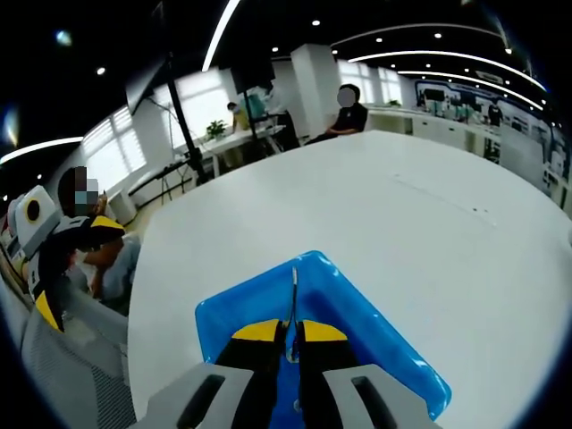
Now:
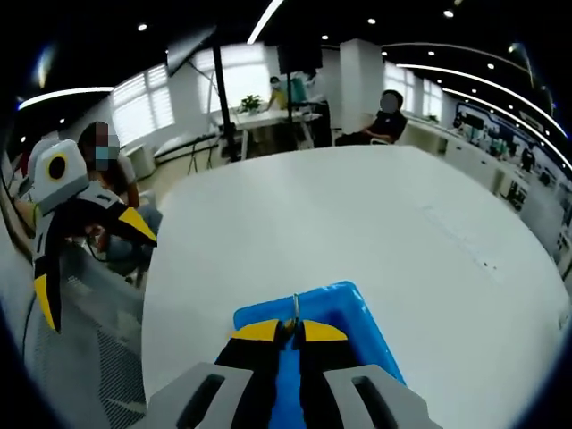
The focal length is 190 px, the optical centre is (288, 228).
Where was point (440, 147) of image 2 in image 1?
[407, 128]
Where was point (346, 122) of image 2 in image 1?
[310, 128]
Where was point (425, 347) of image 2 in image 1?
[432, 306]
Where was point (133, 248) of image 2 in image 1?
[124, 289]
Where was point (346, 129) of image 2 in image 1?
[312, 134]
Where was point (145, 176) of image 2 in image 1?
[128, 222]
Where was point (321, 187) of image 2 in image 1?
[287, 183]
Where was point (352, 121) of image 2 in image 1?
[316, 125]
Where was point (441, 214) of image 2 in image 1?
[414, 178]
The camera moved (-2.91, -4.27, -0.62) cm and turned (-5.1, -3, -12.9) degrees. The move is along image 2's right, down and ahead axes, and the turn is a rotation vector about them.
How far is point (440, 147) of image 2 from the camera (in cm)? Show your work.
In image 1: (407, 128)
Lens distortion: too large to triangulate
Estimated depth ~ 228.9 cm
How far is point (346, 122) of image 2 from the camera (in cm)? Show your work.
In image 1: (310, 128)
Lens distortion: too large to triangulate
Estimated depth ~ 333.4 cm
